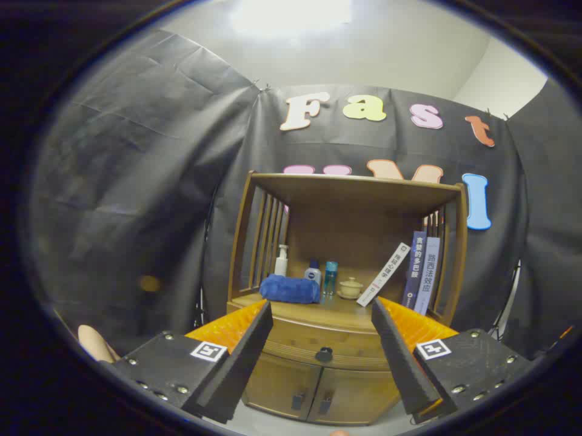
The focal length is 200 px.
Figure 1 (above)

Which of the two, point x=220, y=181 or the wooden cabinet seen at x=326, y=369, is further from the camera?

point x=220, y=181

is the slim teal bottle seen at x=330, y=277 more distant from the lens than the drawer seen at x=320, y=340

yes

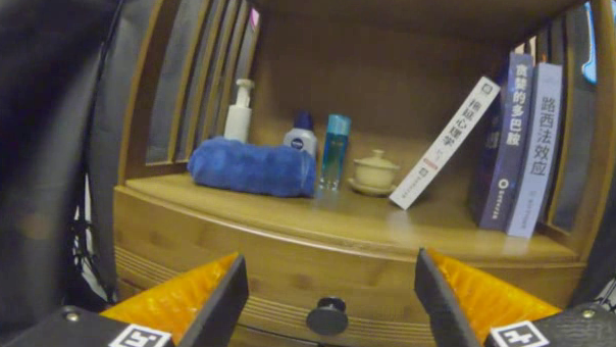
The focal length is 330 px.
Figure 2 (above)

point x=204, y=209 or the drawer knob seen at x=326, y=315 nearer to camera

the drawer knob seen at x=326, y=315

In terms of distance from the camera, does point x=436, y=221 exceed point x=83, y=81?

no

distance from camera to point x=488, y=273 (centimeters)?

28.0 cm

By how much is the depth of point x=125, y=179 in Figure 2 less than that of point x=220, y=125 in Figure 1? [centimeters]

52.2 cm

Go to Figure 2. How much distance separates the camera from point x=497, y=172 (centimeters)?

37.2 cm

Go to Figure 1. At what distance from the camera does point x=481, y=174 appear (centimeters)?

63.0 cm

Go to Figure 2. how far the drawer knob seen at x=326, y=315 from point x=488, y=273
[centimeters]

16.1 cm

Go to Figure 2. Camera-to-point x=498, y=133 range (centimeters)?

38.3 cm

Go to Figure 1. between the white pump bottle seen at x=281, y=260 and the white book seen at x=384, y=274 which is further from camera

the white pump bottle

